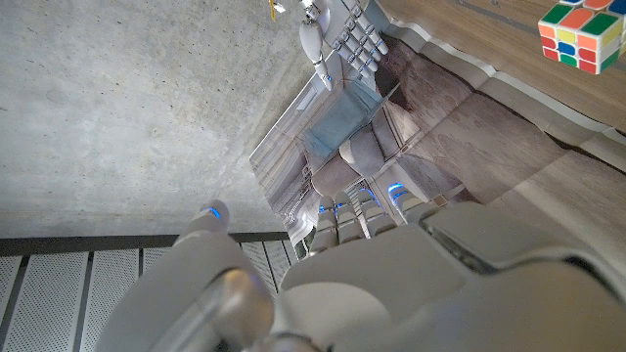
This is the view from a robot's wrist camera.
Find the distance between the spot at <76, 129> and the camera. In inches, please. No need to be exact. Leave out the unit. 31
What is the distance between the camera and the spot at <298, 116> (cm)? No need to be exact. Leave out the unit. 99
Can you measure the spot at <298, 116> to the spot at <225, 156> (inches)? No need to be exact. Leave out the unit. 18
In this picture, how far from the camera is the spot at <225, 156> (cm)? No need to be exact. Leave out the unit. 114
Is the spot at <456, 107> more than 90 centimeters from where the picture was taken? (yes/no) No
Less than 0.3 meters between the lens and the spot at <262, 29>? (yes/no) No
